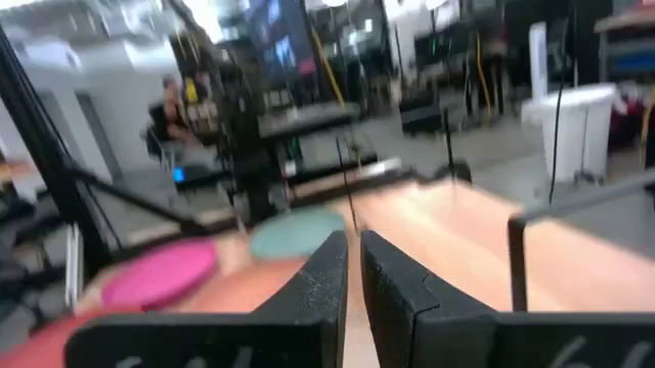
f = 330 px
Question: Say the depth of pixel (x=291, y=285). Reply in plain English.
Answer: I'd say 6.9 centimeters.

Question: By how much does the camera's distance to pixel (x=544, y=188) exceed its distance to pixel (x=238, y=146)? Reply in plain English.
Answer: Something like 162.9 centimeters.

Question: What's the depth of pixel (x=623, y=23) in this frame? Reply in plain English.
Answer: 269.1 centimeters.

